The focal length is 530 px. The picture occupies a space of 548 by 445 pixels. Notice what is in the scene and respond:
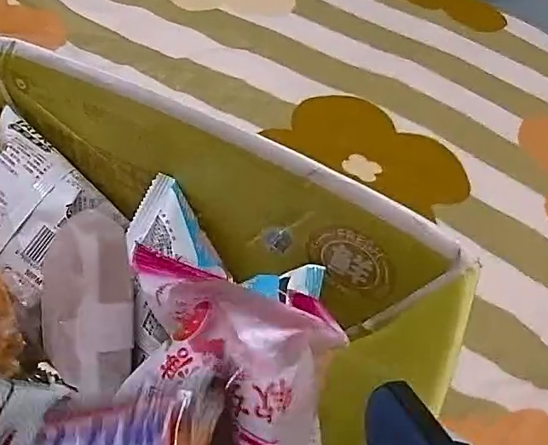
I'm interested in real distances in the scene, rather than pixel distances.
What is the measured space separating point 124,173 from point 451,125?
0.567 meters

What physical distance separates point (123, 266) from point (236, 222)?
0.079 meters

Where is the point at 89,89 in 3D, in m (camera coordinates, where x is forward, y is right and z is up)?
(0.255, -0.093, 0.071)

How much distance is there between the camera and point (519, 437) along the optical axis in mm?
442

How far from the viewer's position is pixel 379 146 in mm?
683

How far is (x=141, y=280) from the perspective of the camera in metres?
0.198

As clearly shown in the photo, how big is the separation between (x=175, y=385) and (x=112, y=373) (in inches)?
1.39

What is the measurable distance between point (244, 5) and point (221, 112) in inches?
10.43

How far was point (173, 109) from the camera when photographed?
240mm

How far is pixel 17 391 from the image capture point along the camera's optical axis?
175 mm

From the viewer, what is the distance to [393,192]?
64.1 centimetres

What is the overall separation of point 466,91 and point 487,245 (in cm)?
28.5

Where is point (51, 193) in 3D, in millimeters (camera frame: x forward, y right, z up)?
(258, -116, 16)

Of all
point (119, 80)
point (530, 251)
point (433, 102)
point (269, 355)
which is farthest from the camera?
point (433, 102)

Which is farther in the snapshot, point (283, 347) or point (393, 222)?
point (393, 222)

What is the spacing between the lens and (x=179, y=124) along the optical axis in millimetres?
244

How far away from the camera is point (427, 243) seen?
215 millimetres

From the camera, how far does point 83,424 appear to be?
0.177 m

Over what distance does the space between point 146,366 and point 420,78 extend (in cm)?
71.5

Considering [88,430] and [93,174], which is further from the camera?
[93,174]

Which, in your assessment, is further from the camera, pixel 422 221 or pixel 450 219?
pixel 450 219

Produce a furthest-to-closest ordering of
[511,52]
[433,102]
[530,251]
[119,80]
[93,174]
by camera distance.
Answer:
[511,52] → [433,102] → [530,251] → [93,174] → [119,80]

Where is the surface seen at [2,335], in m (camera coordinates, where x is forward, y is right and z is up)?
(0.219, -0.126, -0.054)
